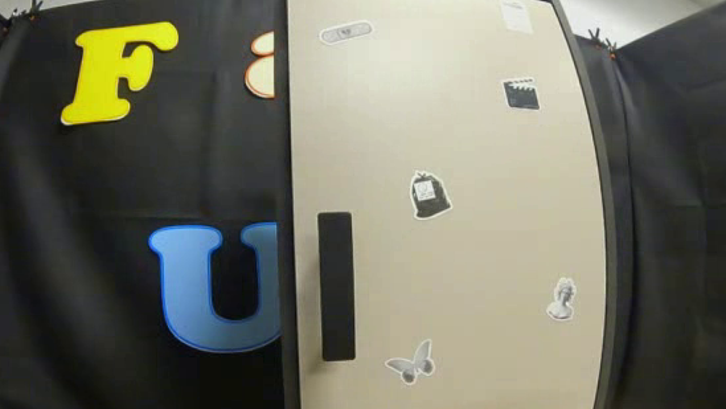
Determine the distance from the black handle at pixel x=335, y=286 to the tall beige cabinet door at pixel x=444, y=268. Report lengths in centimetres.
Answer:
11.4 cm
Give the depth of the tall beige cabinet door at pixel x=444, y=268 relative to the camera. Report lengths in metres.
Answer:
0.411 m
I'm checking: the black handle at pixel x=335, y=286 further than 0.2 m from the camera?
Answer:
Yes
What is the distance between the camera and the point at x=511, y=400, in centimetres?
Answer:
40.1 cm
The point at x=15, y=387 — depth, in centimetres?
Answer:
63.5 cm
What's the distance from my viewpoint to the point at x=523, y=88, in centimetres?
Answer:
45.4 cm
